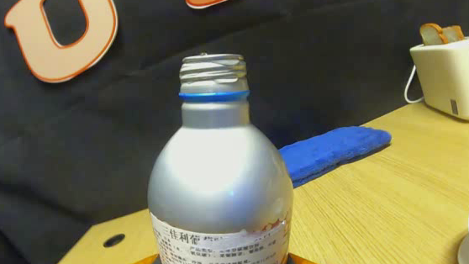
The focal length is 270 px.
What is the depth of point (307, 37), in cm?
43.8
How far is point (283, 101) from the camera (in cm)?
48.8
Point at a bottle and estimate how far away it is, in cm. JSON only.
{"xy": [221, 191], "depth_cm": 8.0}
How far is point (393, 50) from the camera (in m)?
0.454
